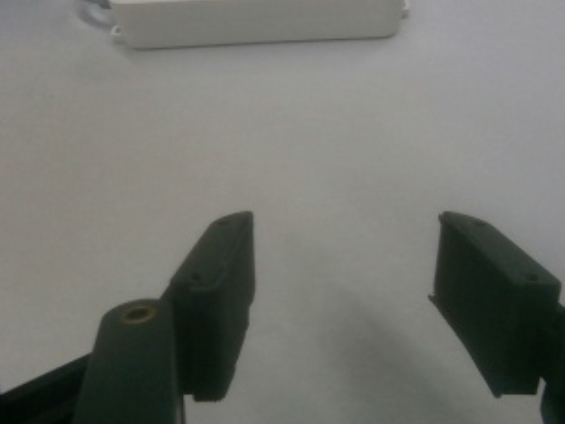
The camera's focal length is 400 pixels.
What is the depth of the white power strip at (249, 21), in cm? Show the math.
True size ≈ 16.1 cm
Endpoints: (116, 21), (398, 21)
Size in pixels = 398 − 116 = 282 px
Depth = focal length × true size / size in pixels = 400 × 16.1 / 282 = 22.8 cm
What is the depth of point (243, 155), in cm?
18.4
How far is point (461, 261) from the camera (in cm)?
8.7
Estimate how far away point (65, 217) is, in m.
0.164
